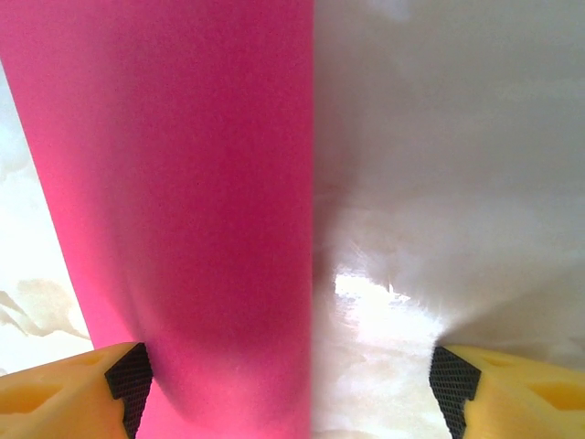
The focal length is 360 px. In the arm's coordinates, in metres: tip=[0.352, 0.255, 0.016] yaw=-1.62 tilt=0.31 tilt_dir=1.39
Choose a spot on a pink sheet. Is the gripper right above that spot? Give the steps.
Pink sheet: at (167, 114)
Where the gripper would land: (295, 359)
Offset right in the image ≈ -0.025 m
Offset up in the image ≈ 0.061 m
Image right, in the arm's axes = (cos(yaw), sin(yaw)) = (cos(-1.62), sin(-1.62)) = (-0.049, -0.999)
Image up, in the arm's axes = (-sin(yaw), cos(yaw)) = (0.999, -0.049)
Move = offset right × image right + offset up × image up = -0.025 × (-0.049, -0.999) + 0.061 × (0.999, -0.049) = (0.062, 0.022) m
Target = tip + move = (0.352, 0.255) + (0.062, 0.022) = (0.414, 0.277) m
Length of the move = √(0.062² + 0.022²) = 0.066 m
Lined up (within 0.02 m)? 0.066 ≥ 0.02, so no
